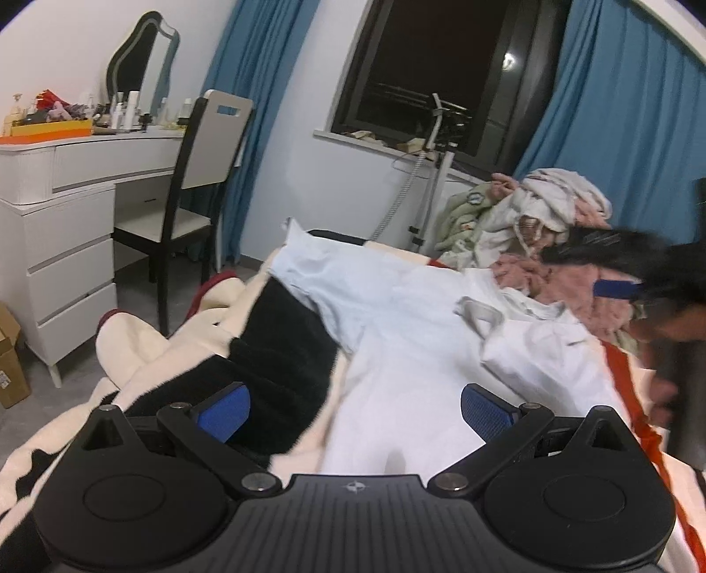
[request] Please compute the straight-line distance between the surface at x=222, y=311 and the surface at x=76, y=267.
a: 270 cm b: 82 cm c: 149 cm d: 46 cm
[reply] b
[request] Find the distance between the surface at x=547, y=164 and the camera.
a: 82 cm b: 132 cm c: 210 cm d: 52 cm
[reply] b
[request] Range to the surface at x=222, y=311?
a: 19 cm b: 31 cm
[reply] b
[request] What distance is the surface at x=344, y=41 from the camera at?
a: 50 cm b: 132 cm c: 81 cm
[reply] b
